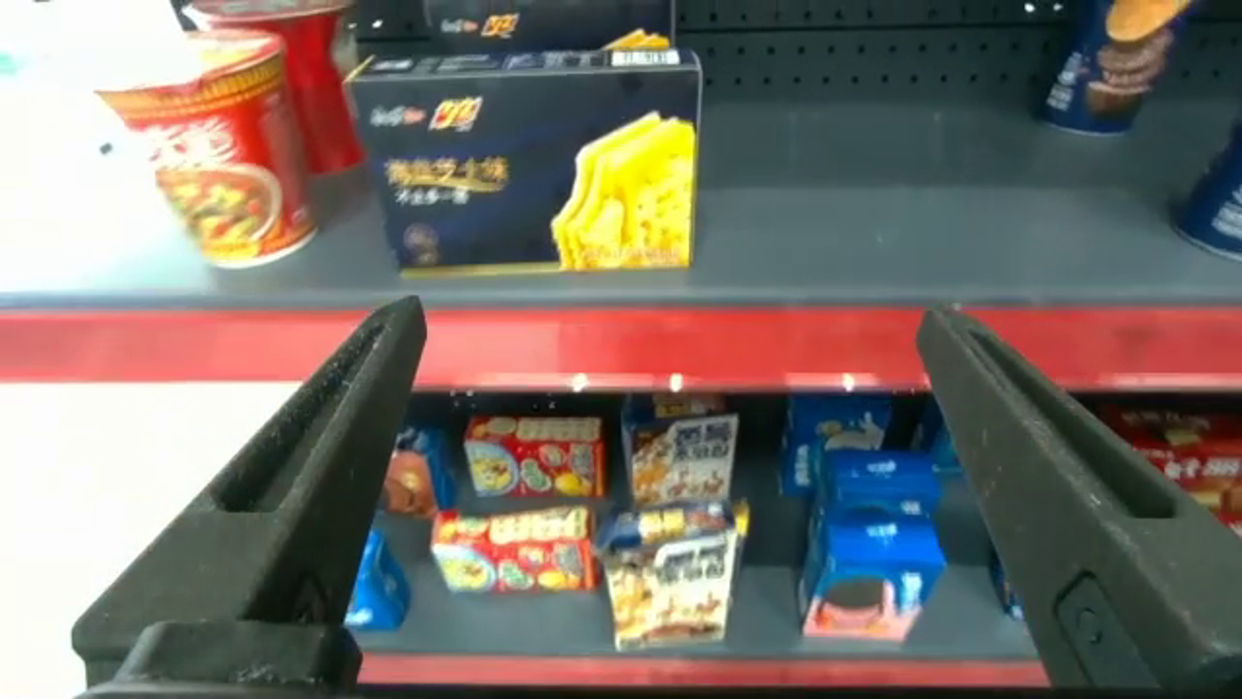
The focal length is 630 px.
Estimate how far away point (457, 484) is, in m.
0.727
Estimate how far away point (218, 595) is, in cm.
6.4
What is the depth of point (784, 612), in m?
0.615
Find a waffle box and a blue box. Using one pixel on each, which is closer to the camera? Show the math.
Waffle box: at (532, 146), depth ≈ 29.8 cm
Blue box: at (874, 569), depth ≈ 52.3 cm
Comparison: 29.8 < 52.3
Answer: waffle box
